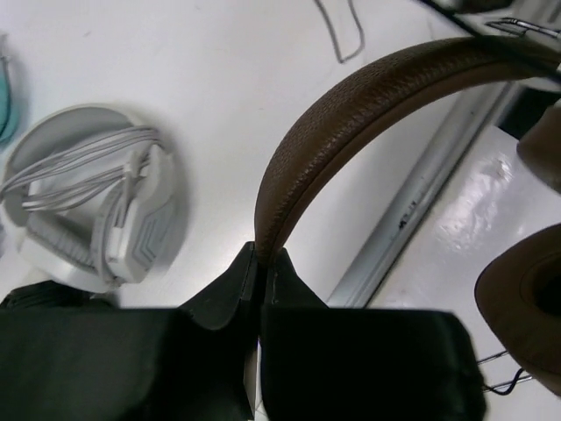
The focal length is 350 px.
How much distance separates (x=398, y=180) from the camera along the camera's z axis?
409 millimetres

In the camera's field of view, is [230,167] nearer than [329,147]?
No

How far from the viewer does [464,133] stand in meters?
0.409

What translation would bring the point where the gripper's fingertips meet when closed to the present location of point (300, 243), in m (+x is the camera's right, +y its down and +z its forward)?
(0.030, 0.019, 0.264)

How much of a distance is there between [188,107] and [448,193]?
33.4cm

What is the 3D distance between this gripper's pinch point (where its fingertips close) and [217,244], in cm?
28.0

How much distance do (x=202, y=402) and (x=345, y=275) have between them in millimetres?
369

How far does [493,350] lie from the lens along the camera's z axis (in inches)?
15.16

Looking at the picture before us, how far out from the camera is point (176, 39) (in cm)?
44.1

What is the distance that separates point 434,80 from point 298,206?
0.054 m

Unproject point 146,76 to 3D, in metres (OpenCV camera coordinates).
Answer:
(-0.172, -0.176, 0.441)

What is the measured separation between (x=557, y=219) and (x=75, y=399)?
49.1cm

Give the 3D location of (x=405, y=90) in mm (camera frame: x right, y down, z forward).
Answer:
(36, -36, 100)

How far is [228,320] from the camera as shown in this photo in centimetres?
7.0

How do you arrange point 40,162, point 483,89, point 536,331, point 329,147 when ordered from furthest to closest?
1. point 483,89
2. point 40,162
3. point 536,331
4. point 329,147

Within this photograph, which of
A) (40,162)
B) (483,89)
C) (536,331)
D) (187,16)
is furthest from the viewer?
(187,16)

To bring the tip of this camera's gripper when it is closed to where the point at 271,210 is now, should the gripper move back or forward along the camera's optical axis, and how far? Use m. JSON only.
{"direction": "back", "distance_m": 0.033}

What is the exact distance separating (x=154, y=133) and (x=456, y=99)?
35.8 centimetres

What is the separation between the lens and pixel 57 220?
0.372 meters

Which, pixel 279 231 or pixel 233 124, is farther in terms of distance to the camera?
pixel 233 124

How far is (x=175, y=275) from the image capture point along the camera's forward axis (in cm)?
42.1

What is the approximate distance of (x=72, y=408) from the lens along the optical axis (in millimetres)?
29

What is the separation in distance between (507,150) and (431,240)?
0.139 metres

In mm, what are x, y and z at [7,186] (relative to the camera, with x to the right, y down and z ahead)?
(-298, -30, 371)

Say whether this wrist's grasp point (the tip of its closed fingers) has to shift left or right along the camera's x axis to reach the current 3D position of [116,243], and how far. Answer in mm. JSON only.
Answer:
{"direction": "left", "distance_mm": 152}

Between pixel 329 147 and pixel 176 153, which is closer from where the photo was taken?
pixel 329 147

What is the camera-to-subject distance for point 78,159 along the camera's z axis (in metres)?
0.377
